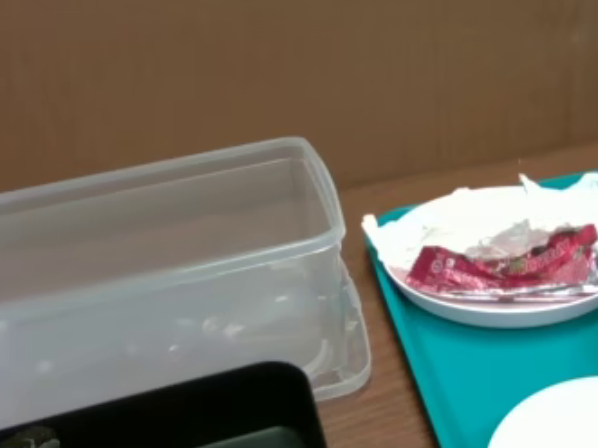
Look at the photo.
Query: From the camera's point of view, which is nearer: the surface at (528,436) or the surface at (566,6)?
a) the surface at (528,436) b) the surface at (566,6)
Result: a
Query: At what distance from the camera does the surface at (181,67) appear?
a) 162.0 cm b) 96.0 cm c) 56.9 cm
Result: c
Query: Can you tell if the surface at (165,13) is more than 84 cm away from the camera?
a) No b) Yes
Result: a
Query: From the camera's point of view, which is nearer: the surface at (11,279) or the surface at (382,105)?
a) the surface at (382,105) b) the surface at (11,279)
Result: b
Query: How far into the scene is the surface at (483,76), counting from the camera?
a) 58.6 cm b) 19.2 cm c) 33.5 cm
Result: a
Query: Tell me how far it is between the surface at (11,279) and the surface at (382,105).
a) 67.4 cm b) 123.8 cm c) 36.7 cm
Result: c
Query: In the actual world, the surface at (483,76) is how far from the surface at (165,13)?
a) 20.5 cm b) 31.0 cm c) 46.9 cm d) 13.6 cm
Result: b
Query: Calculate the distance from the surface at (528,436) to the surface at (566,6).
a) 46.5 cm b) 79.2 cm
Result: a
